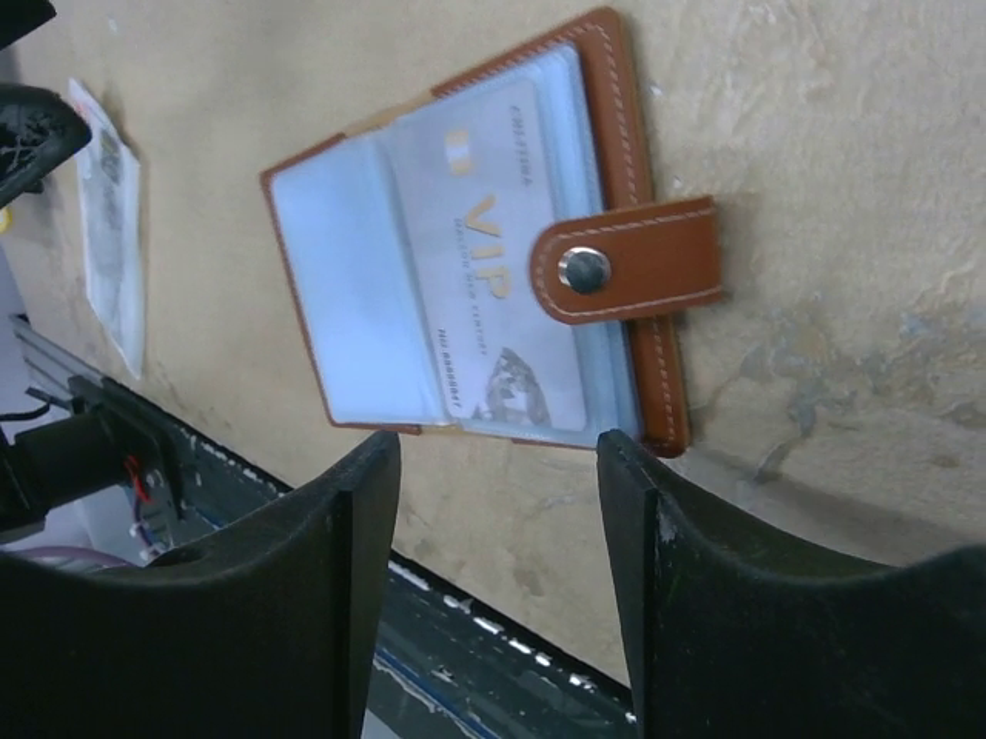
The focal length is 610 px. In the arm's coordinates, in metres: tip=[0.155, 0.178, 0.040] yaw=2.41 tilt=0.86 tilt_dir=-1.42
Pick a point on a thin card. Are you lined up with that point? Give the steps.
Thin card: pixel (467, 154)
Where the gripper would land if lowered straight down: (549, 414)
Offset right in the picture ~ -0.028 m
Offset up in the picture ~ 0.065 m
Picture right, in the arm's axes = (cos(yaw), sin(yaw)) = (cos(2.41), sin(2.41)) = (-0.744, 0.668)
Picture up, in the arm's axes = (-sin(yaw), cos(yaw)) = (-0.668, -0.744)
Move = offset right * picture right + offset up * picture up = -0.028 * (-0.744, 0.668) + 0.065 * (-0.668, -0.744) = (-0.023, -0.067) m
Goal = tip + move = (0.155, 0.178) + (-0.023, -0.067) = (0.132, 0.111) m
Length of the move = sqrt((-0.023)**2 + (-0.067)**2) = 0.071 m
Lined up (within 0.02 m)? 0.071 >= 0.02, so no
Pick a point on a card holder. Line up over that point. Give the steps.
Card holder: pixel (655, 250)
Where the gripper would land if lowered straight down: (549, 414)
Offset right in the picture ~ 0.032 m
Offset up in the picture ~ 0.049 m
Picture right, in the arm's axes = (cos(yaw), sin(yaw)) = (cos(2.41), sin(2.41)) = (-0.744, 0.668)
Picture up, in the arm's axes = (-sin(yaw), cos(yaw)) = (-0.668, -0.744)
Move = offset right * picture right + offset up * picture up = 0.032 * (-0.744, 0.668) + 0.049 * (-0.668, -0.744) = (-0.057, -0.015) m
Goal = tip + move = (0.155, 0.178) + (-0.057, -0.015) = (0.098, 0.163) m
Length of the move = sqrt((-0.057)**2 + (-0.015)**2) = 0.059 m
Lined up already (within 0.02 m)? 0.059 >= 0.02, so no
